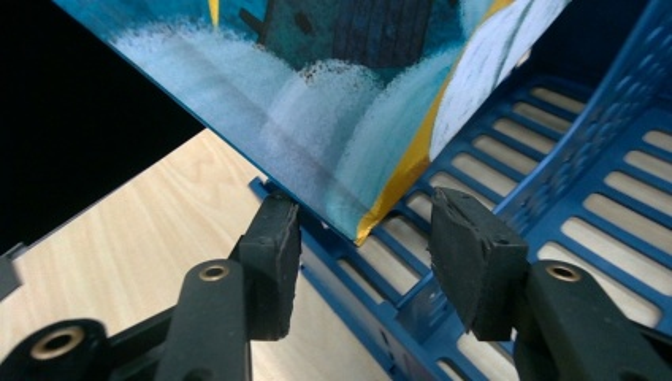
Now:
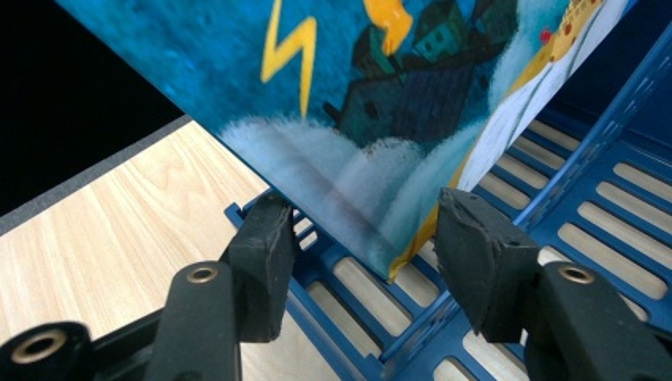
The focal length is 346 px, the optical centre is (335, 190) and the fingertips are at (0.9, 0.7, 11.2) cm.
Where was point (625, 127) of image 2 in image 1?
[654, 92]
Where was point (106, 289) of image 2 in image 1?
[149, 273]
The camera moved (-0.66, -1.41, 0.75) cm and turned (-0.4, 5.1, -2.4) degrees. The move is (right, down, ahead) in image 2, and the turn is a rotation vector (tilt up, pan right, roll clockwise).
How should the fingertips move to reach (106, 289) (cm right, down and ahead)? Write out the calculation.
Match in image 1: (149, 273)
Lens distortion: small
Without the rotation = (149, 273) rotated by (0.4, -5.1, 2.4) degrees = (104, 266)
Shift in y = 266 - 289 = -23 px
Pixels from centre = 266 - 190 = 76 px
Depth = (focal length · move down - pixels from centre · move ahead) / shift = (346 · (-1.41) - 76 · 0.75) / (-23) = (-487.86 - 57) / (-23) = -544.86 / (-23) = 23.7 cm
Right of the camera ≈ -15.8 cm
Down from the camera ≈ 6.9 cm
From the fingertips = (right, down, depth) - fingertips = (-15.8, 6.9, 23.7) - (0.9, 0.7, 11.2) = (-16.7, 6.2, 12.5) cm
Between the fingers? no
